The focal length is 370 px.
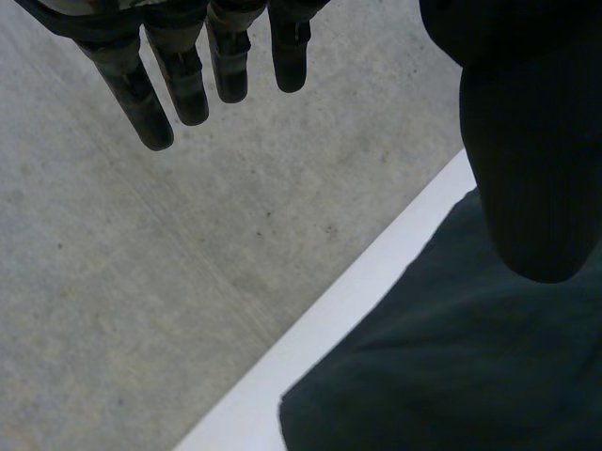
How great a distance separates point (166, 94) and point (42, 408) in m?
0.479

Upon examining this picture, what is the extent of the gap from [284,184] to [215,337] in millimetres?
281

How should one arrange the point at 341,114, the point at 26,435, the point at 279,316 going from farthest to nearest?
1. the point at 341,114
2. the point at 279,316
3. the point at 26,435

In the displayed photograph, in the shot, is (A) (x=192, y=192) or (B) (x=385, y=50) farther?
(B) (x=385, y=50)

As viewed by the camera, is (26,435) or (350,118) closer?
(26,435)

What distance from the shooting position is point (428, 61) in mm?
869

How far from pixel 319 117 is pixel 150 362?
0.512 meters

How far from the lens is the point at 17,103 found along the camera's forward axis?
513 millimetres

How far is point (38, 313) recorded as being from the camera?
47.8 cm

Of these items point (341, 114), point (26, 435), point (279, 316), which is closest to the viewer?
point (26, 435)

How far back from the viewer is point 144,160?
22.38 inches

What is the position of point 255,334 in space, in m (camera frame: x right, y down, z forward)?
(-0.074, 0.168, 0.589)

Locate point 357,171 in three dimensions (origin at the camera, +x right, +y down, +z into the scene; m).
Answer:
(0.110, -0.113, 0.727)

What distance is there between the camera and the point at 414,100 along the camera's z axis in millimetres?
826

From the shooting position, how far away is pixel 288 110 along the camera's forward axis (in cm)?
68.8

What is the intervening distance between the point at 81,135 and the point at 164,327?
1.007 ft

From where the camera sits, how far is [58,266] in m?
0.497

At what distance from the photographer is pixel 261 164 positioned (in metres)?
0.647

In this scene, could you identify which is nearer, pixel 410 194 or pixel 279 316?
pixel 279 316

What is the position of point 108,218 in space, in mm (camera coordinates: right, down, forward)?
(-281, -15, 533)

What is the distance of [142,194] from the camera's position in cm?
55.8

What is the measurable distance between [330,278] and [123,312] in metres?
0.335

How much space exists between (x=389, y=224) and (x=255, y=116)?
0.329 m
